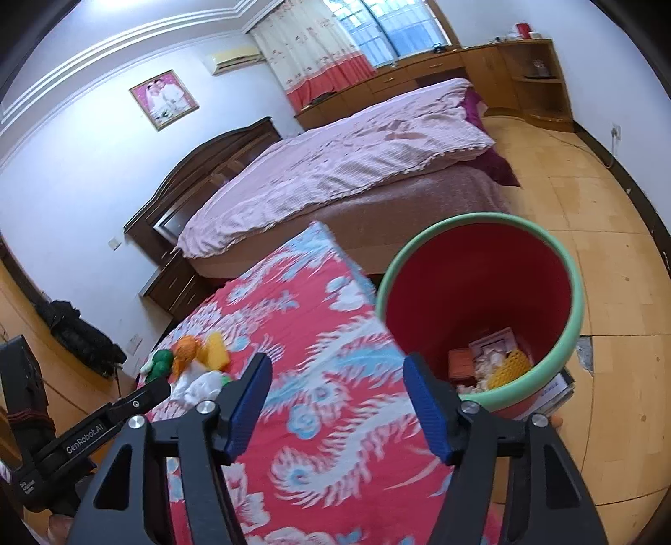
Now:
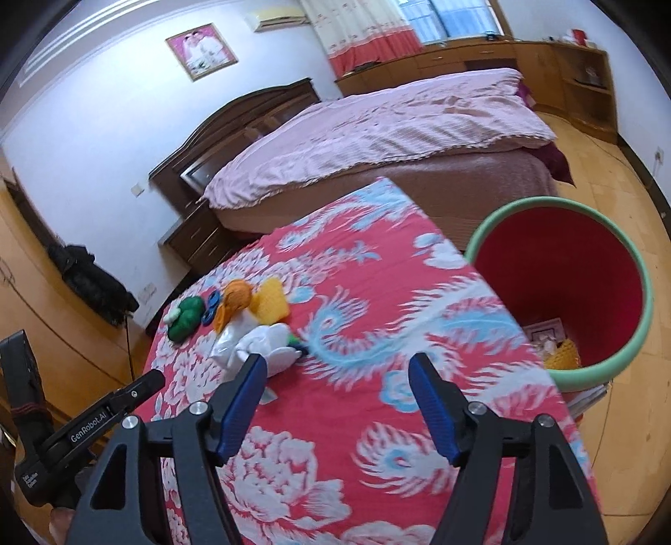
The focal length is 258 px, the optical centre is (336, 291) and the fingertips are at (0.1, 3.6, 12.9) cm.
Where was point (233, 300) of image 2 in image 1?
[181, 354]
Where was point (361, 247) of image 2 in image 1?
[286, 296]
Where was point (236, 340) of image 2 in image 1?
[188, 385]
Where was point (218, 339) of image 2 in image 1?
[176, 385]
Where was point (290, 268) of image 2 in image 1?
[234, 319]
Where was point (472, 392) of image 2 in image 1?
[356, 421]
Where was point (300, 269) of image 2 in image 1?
[241, 320]
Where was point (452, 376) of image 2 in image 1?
[340, 408]
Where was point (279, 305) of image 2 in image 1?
[220, 355]
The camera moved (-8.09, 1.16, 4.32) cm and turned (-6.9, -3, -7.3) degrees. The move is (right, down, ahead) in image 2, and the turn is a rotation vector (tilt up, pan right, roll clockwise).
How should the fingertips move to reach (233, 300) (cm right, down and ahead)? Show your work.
In image 1: (181, 354)
Lens distortion: too large to triangulate
Depth by eye ≈ 24.6 cm
Right of the camera ≈ -10.4 cm
Down from the camera ≈ 1.0 cm
Offset = (right, down, depth) − fingertips = (-10.4, 1.0, 24.6) − (0.1, 3.6, 12.9) = (-10.5, -2.6, 11.7) cm
Between the fingers? no
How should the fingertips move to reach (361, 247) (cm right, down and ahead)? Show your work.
In image 1: (286, 296)
Lens distortion: small
Without the rotation = (286, 296) rotated by (6.9, 3, 7.3) degrees = (301, 259)
Shift in x = 301 − 361 = -60 px
Pixels from centre = 301 − 336 = -35 px
Depth = (focal length × move right − pixels from centre × move ahead) ÷ shift = (258 × (-8.09) − (-35) × 4.32) ÷ (-60) = (-2087.22 − (-151.2)) ÷ (-60) = -1936.02 ÷ (-60) = 32.3 cm
Right of the camera = (x − centre x) × depth ÷ focal length = (361 − 336) × 32.3 ÷ 258 = 3.1 cm
Down from the camera = (y − centre y) × depth ÷ focal length = (247 − 291) × 32.3 ÷ 258 = -5.5 cm
Offset = (right, down, depth) − fingertips = (3.1, -5.5, 32.3) − (0.1, 3.6, 12.9) = (3.0, -9.1, 19.4) cm
Between the fingers? no
